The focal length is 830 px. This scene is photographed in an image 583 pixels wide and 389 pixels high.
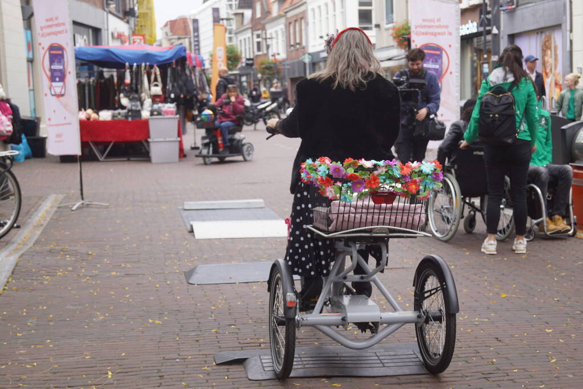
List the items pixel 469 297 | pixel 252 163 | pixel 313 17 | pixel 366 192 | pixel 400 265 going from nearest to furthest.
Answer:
pixel 366 192
pixel 469 297
pixel 400 265
pixel 252 163
pixel 313 17

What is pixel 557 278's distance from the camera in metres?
6.42

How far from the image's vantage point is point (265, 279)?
6.49 m

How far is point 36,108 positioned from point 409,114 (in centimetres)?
1748

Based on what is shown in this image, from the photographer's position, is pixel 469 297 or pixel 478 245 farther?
pixel 478 245

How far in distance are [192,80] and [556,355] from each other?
62.2ft

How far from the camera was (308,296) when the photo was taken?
4598 mm

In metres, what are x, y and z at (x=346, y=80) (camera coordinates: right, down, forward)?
(0.28, -0.57, 4.16)

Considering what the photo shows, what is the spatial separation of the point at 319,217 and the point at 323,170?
0.30 m

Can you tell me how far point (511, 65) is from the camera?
7090 mm

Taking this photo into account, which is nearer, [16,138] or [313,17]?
[16,138]

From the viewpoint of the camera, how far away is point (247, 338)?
4.95m

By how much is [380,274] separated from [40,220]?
4850mm

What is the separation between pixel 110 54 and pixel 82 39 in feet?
40.3

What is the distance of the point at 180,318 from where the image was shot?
540 centimetres

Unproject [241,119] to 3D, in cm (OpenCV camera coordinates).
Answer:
(-109, -163, 1808)

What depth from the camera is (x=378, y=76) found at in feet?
13.8

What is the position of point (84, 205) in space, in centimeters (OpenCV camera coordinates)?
(-276, 14, 1110)

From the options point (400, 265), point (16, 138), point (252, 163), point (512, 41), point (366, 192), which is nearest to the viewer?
point (366, 192)

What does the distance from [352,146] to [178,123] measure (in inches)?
596

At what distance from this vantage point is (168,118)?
60.8ft

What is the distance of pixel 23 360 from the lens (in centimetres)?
454

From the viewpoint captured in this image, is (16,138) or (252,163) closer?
(16,138)
